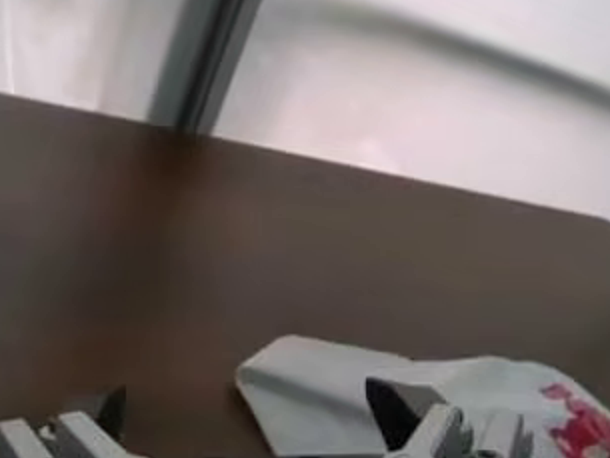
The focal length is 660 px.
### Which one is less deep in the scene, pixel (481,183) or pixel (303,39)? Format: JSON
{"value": "pixel (303,39)"}

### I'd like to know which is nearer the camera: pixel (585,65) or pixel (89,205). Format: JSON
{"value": "pixel (89,205)"}

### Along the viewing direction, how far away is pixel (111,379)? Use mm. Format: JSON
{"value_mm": 370}

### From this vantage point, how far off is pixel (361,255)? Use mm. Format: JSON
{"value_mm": 610}

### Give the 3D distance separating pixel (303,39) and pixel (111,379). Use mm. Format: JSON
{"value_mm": 631}

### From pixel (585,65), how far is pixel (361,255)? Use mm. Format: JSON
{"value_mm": 655}

